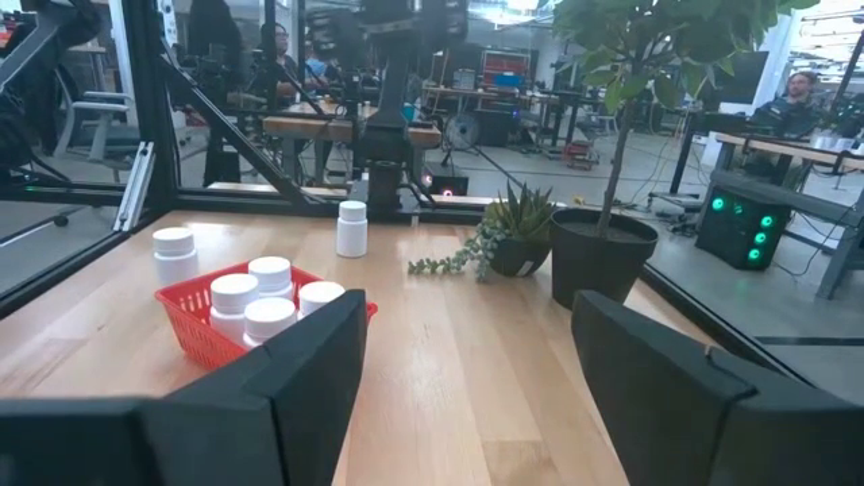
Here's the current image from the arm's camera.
Operator: In the tool frame, what's the up-or-down component of the offset to the tall potted plant at 640,35 from the tool axis?
A. up by 95 mm
B. down by 95 mm
Robot: A
Operator: you're the gripper. is the bottle at 176,254 less than 860 mm from your fingertips?
A. No
B. Yes
Robot: B
Operator: In which direction and by how much should the end effector translate sideways to align with the red basket at 184,297?
A. right by 219 mm
B. left by 219 mm
Robot: B
